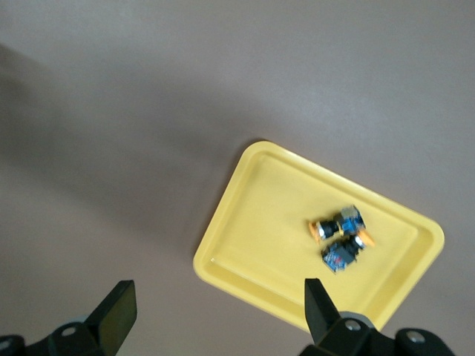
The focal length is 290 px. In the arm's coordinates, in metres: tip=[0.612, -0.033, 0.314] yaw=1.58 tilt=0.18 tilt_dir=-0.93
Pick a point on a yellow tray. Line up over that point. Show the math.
Yellow tray: pixel (257, 252)
Where the gripper would land: (259, 173)
Error right in the picture ≈ -0.002 m
Error up in the picture ≈ -0.142 m
Picture right, in the arm's axes = (cos(yaw), sin(yaw)) = (cos(1.58), sin(1.58)) = (-0.009, 1.000)
Picture up, in the arm's axes = (-sin(yaw), cos(yaw)) = (-1.000, -0.009)
Move = error right * picture right + error up * picture up = -0.002 * (-0.009, 1.000) + (-0.142) * (-1.000, -0.009) = (0.142, -0.001) m
Goal = tip + move = (0.612, -0.033) + (0.142, -0.001) = (0.754, -0.034) m
Length of the move = sqrt(0.142^2 + (-0.001)^2) = 0.142 m
Lined up to begin with (within 0.02 m)? 0.142 >= 0.02, so no
